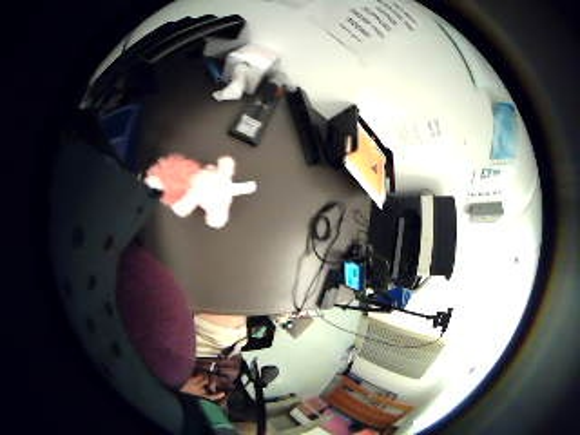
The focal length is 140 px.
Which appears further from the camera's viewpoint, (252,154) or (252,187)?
(252,154)

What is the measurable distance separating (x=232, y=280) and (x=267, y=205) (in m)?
0.205

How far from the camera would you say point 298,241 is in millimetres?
397

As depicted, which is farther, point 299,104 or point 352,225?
point 352,225

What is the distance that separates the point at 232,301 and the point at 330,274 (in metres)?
0.340

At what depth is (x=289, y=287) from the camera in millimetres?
372

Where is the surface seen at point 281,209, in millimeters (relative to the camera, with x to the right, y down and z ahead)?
(-34, -1, 373)

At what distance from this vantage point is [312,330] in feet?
4.460

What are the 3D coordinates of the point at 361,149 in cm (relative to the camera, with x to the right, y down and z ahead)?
(24.7, -22.2, 44.6)

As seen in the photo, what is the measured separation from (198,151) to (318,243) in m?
0.430

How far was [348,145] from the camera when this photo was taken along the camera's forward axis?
0.386 meters

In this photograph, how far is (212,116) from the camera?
27.3cm

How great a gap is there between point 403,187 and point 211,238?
1132mm

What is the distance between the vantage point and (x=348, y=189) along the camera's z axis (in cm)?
55.1

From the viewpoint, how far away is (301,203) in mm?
411

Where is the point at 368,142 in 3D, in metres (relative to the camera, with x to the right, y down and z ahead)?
(0.308, -0.279, 0.485)

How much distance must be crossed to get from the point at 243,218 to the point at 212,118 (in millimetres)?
271

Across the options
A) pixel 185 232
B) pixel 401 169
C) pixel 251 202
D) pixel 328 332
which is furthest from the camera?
pixel 328 332

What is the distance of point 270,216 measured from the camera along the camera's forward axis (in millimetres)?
354

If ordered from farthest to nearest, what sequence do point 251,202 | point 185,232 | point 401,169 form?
point 401,169 > point 251,202 > point 185,232

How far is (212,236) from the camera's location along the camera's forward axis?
10.68 inches

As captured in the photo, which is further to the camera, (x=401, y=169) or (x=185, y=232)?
(x=401, y=169)

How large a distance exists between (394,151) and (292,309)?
80.8cm
